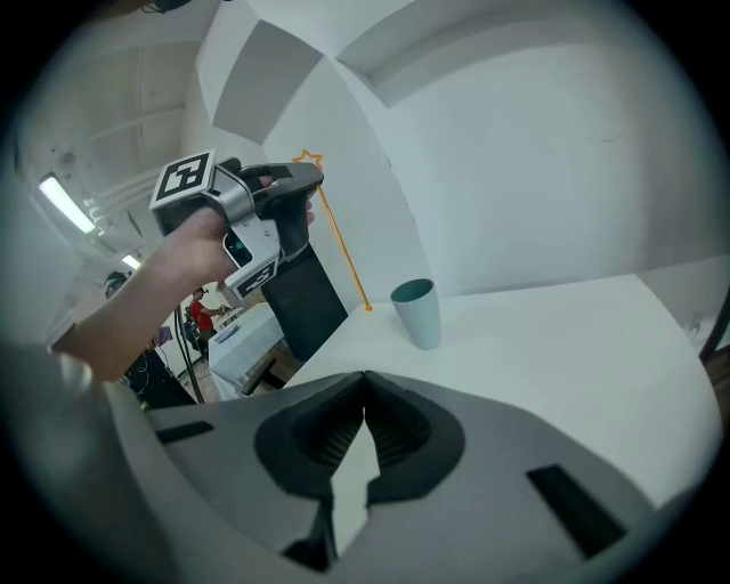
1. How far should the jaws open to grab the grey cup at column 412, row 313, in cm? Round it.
6 centimetres wide.
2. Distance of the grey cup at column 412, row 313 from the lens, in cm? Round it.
The depth is 27 centimetres.
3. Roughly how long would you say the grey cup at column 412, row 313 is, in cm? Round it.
It comes to about 13 centimetres.
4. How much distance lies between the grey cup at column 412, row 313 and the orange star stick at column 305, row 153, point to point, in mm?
That's roughly 526 millimetres.
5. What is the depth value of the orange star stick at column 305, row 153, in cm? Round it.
Somewhere near 42 centimetres.
